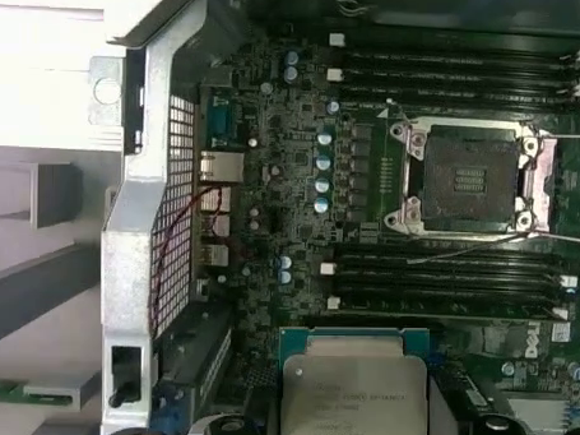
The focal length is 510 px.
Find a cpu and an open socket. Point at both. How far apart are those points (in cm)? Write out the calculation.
Cpu: pixel (353, 401), depth ≈ 14.6 cm
Open socket: pixel (468, 177), depth ≈ 31.6 cm
Difference in the image plane ≈ 10.7 cm
Depth difference = 31.6 - 14.6 = 17.0 cm
Distance = sqrt(difference in the image plane^2 + depth difference^2) = sqrt(10.7^2 + 17.0^2) = 20.1 cm
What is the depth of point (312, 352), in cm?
14.7
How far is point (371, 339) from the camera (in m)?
0.150
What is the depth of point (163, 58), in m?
0.177
